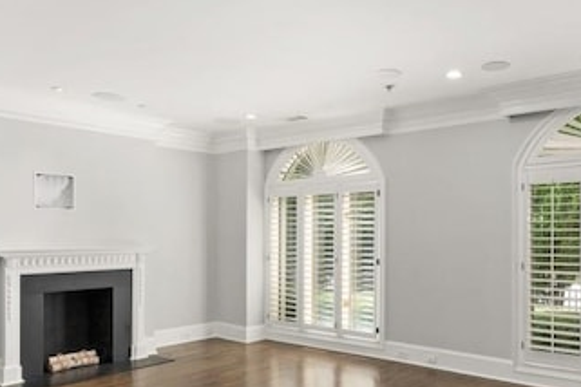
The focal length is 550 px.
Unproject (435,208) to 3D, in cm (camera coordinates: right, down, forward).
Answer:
(156, 17, 571)

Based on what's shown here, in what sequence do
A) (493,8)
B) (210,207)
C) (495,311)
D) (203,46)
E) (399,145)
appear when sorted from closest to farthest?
(493,8) → (203,46) → (495,311) → (399,145) → (210,207)

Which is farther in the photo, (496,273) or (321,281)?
(321,281)

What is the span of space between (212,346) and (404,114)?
12.3 feet

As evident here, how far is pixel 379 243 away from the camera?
20.2 feet

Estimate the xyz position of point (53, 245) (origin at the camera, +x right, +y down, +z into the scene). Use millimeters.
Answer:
(-2460, 570, 6210)

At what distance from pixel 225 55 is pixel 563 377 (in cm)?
403

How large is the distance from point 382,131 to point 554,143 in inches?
75.6

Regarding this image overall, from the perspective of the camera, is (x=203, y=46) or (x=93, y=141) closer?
(x=203, y=46)

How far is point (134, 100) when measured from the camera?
19.5ft

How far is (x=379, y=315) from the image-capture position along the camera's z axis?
6087 mm

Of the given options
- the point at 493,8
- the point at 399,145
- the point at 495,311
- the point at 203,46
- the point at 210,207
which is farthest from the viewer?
the point at 210,207

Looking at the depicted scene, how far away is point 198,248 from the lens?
7654 millimetres

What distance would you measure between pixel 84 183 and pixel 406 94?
12.1 ft

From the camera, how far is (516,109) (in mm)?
5009

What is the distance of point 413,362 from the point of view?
18.8 feet

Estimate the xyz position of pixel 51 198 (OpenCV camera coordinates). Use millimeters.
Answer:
(-2485, 73, 6271)

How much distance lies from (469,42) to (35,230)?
470 cm

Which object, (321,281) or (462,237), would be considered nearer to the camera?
(462,237)

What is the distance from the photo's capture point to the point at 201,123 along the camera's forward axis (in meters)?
7.11

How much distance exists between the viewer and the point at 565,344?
4612 mm

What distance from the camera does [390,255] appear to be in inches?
239

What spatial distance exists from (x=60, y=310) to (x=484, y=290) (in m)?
4.56
